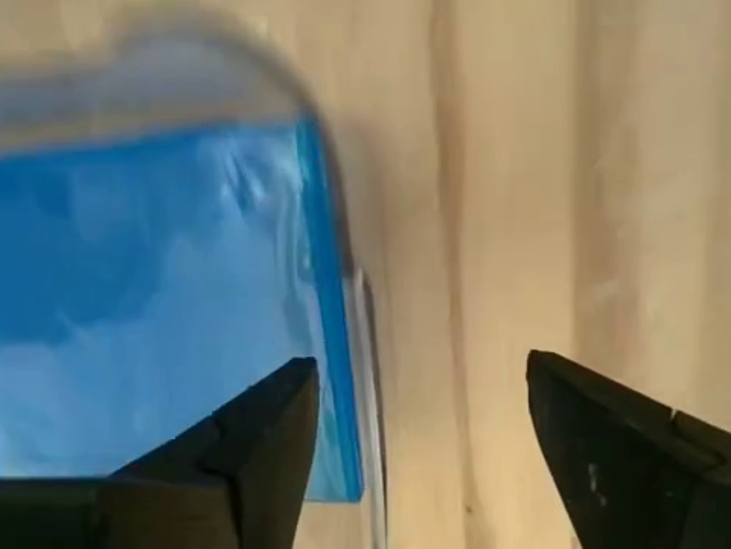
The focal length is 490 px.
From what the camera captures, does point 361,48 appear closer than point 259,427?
No

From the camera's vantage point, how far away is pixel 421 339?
196 mm

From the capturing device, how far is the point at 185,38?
0.178 metres

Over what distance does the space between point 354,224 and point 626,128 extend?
0.324ft

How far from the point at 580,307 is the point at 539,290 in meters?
0.016

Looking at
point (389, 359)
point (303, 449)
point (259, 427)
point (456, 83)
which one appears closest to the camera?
point (259, 427)

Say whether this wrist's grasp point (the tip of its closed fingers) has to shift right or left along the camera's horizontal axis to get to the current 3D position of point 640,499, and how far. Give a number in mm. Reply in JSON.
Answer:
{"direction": "right", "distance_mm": 27}

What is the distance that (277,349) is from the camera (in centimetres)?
19.8

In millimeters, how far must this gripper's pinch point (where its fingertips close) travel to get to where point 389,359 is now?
93

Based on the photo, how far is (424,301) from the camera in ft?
0.626

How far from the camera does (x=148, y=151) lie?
18.2 centimetres

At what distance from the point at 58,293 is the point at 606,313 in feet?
0.706

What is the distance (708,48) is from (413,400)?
0.524ft

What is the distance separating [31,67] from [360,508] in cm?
22.9

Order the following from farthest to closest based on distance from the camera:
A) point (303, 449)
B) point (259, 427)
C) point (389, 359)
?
point (389, 359)
point (303, 449)
point (259, 427)

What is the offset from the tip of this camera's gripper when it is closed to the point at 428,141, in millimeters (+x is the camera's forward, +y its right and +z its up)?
(64, 10, 67)

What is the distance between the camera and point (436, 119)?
171 mm

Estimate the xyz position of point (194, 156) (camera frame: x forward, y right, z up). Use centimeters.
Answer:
(17.9, -6.2, 4.3)

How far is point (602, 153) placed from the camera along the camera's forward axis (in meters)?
0.165

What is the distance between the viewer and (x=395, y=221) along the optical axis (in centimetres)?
18.4

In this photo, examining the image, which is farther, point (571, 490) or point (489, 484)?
point (489, 484)

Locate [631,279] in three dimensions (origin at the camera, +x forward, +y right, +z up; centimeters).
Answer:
(17.5, 9.6, -0.2)

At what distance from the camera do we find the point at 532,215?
17.4cm

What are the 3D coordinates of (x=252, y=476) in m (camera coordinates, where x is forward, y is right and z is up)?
(0.065, -0.015, -0.027)

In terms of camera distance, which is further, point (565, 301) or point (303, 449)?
point (565, 301)

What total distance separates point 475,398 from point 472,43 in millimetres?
133

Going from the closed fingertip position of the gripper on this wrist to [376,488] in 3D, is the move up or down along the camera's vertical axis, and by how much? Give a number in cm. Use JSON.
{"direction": "down", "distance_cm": 7.7}
